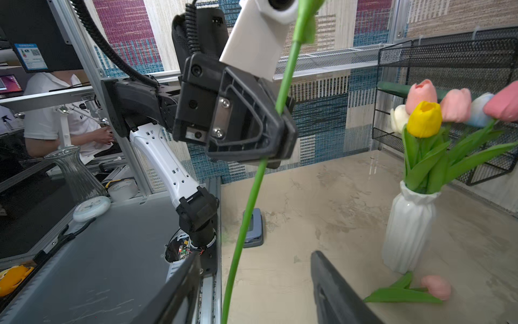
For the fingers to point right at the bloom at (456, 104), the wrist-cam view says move up.
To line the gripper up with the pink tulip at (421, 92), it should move twenty-two centimetres right and five centimetres up.
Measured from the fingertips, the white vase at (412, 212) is thirty-five centimetres away.
